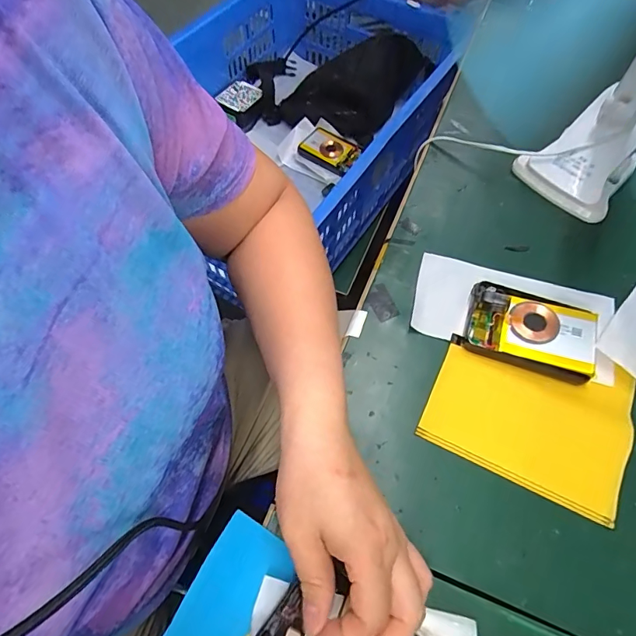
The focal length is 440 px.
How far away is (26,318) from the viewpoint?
0.644ft

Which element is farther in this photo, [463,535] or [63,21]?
[463,535]

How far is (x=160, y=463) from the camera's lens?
10.71 inches

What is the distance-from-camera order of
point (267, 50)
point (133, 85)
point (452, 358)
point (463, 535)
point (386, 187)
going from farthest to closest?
point (267, 50)
point (386, 187)
point (452, 358)
point (463, 535)
point (133, 85)

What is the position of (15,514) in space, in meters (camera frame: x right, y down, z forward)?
(-0.142, 0.092, 0.205)

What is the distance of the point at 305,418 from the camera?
281 millimetres

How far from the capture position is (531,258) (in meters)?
0.436

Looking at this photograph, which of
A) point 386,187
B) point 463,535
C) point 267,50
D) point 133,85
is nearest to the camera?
point 133,85

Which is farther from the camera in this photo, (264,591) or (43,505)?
(264,591)

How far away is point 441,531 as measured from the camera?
31.6 cm

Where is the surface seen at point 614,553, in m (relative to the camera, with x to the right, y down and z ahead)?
(0.211, 0.167, 0.311)

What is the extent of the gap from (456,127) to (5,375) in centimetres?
51.6

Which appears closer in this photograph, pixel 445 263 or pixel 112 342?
pixel 112 342

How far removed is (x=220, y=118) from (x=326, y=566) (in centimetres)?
28.9

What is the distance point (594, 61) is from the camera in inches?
31.52

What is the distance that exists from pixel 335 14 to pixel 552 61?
0.419m

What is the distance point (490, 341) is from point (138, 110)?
0.317m

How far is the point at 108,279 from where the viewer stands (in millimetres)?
220

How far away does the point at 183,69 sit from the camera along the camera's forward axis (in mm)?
266

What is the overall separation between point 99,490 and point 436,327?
286mm

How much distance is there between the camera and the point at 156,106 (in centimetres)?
24.2

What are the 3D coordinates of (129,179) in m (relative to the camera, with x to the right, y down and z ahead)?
(-0.098, -0.072, 0.227)

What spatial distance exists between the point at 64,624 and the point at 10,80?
27.0 cm
